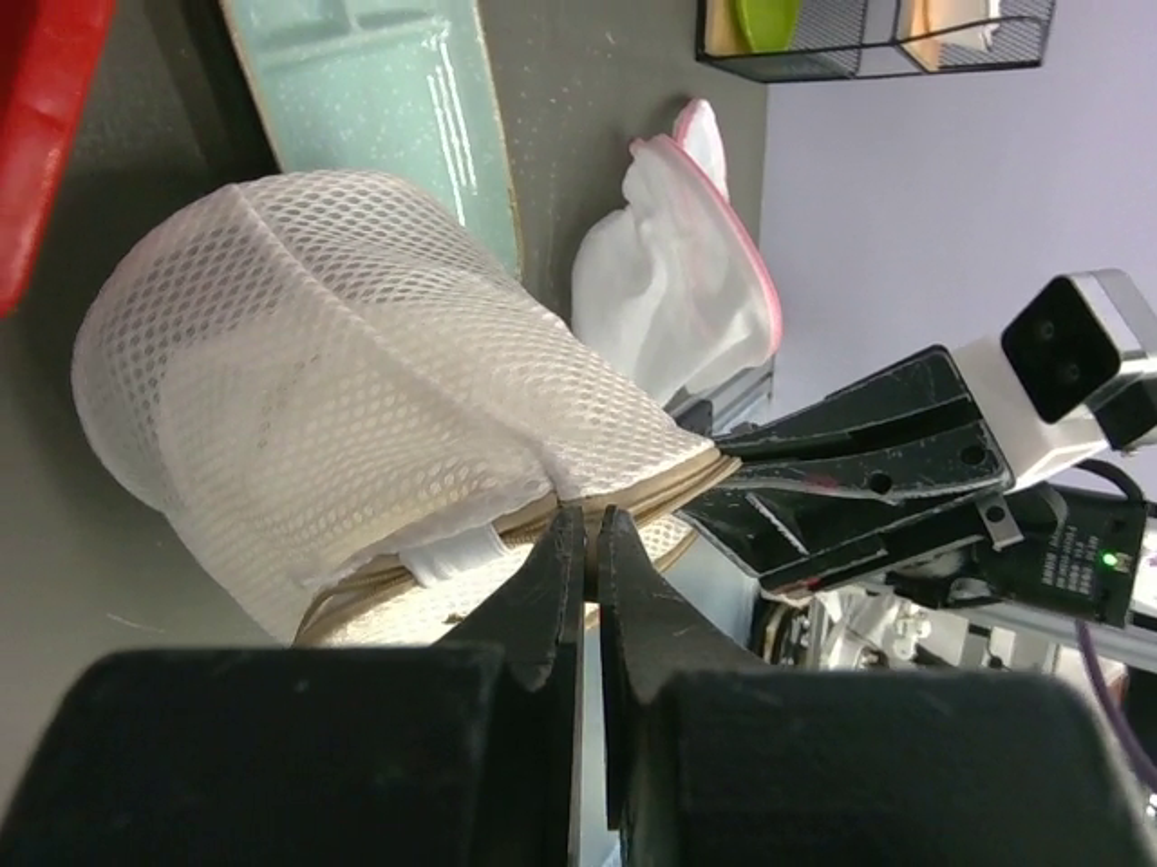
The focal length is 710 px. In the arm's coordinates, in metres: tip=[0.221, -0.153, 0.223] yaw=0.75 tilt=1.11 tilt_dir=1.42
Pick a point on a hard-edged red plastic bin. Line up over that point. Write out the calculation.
Hard-edged red plastic bin: at (49, 37)
Where the gripper would land: (467, 494)
Error right in the image ≈ -0.033 m
Error up in the image ≈ 0.105 m
Image right, in the arm's axes = (cos(yaw), sin(yaw)) = (cos(0.75), sin(0.75)) = (0.732, 0.682)
Image up, in the arm's axes = (-sin(yaw), cos(yaw)) = (-0.682, 0.732)
Move = error right * image right + error up * image up = -0.033 * (0.732, 0.682) + 0.105 * (-0.682, 0.732) = (-0.096, 0.054) m
Goal = tip + move = (0.221, -0.153) + (-0.096, 0.054) = (0.125, -0.099) m
Length of the move = sqrt((-0.096)^2 + 0.054^2) = 0.110 m
Lined up before the move (within 0.02 m)? 0.110 >= 0.02, so no
